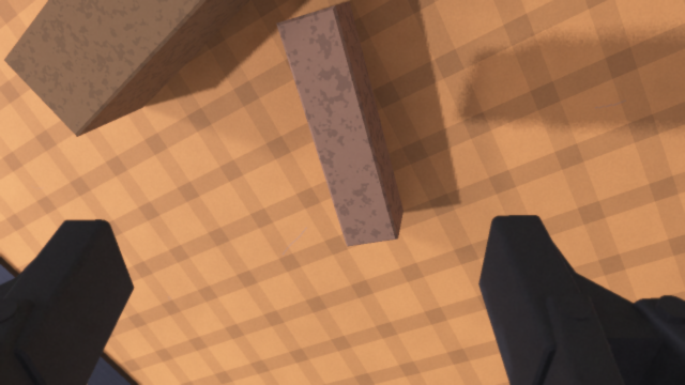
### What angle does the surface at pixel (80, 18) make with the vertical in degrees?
90 degrees

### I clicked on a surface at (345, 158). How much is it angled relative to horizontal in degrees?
0 degrees

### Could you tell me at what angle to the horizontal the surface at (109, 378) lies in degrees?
0 degrees

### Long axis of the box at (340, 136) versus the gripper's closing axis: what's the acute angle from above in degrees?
75 degrees

